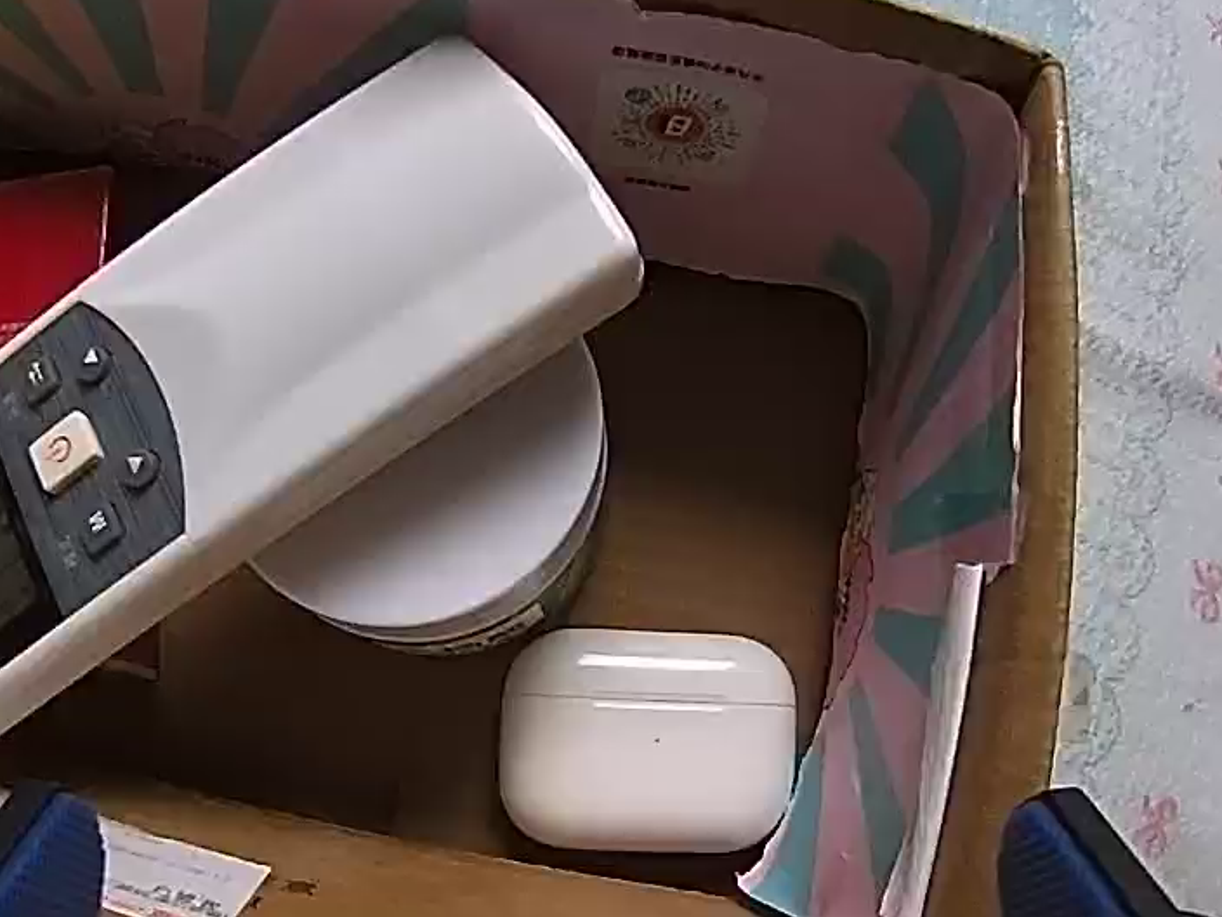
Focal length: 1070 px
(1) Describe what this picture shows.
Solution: An open cardboard box seen from above holds several household items, with the tips of a blue and black gripper at the bottom corners.
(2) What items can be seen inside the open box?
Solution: white remote, round white-lidded container, white earbud case, red item
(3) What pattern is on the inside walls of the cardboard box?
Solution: pink and green rays
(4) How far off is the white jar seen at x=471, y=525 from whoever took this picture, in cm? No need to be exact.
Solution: 17 cm.
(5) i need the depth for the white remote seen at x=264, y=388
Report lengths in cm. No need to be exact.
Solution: 16 cm.
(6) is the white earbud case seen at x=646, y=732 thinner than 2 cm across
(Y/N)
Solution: N.
